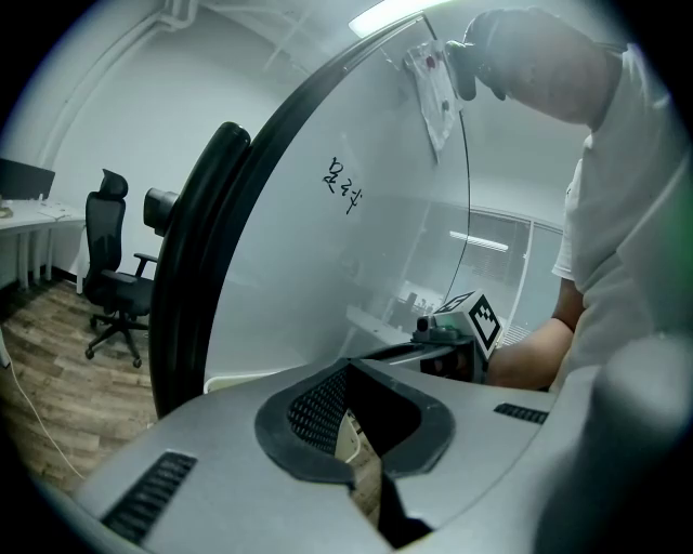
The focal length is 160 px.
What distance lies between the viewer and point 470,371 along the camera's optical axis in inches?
5.41

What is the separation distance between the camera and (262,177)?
85 millimetres

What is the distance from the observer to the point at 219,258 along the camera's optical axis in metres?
0.082

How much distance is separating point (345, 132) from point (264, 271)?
0.439 ft

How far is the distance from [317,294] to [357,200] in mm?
101

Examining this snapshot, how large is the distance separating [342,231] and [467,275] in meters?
1.880

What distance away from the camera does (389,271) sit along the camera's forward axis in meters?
0.251

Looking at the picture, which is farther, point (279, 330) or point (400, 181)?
point (400, 181)

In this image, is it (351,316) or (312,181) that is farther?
(351,316)

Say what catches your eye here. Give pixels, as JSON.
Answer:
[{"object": "office chair", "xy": [110, 269]}]

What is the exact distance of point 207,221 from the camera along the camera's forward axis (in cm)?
6.7

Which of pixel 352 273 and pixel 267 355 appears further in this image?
pixel 352 273

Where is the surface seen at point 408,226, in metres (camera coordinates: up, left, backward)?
(0.084, -0.101, -0.252)

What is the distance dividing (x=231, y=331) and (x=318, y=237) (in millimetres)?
102

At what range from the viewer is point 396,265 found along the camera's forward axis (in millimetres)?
266

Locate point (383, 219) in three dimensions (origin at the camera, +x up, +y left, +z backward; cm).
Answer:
(7.4, -4.6, -19.6)

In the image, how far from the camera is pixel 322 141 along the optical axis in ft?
0.338

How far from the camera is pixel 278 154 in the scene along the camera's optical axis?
86 millimetres
